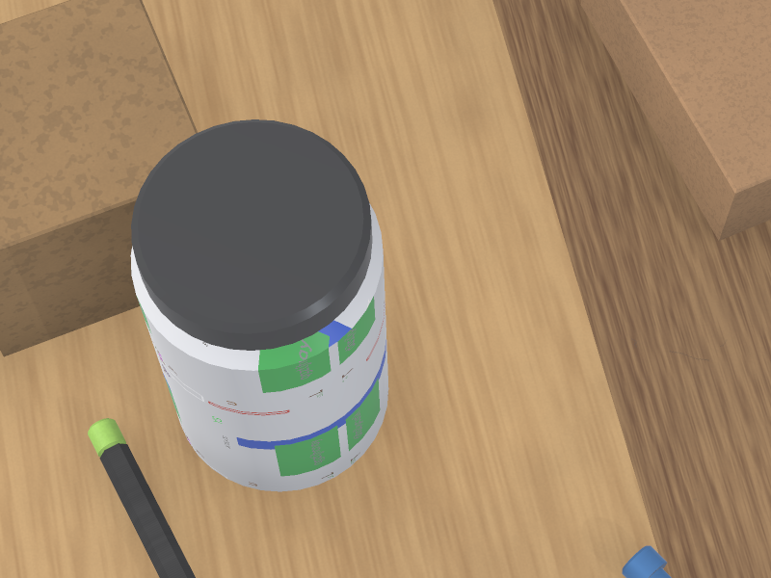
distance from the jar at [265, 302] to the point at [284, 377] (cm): 2.9
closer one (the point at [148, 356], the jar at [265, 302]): jar at [265, 302]
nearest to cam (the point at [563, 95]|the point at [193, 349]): point at [193, 349]
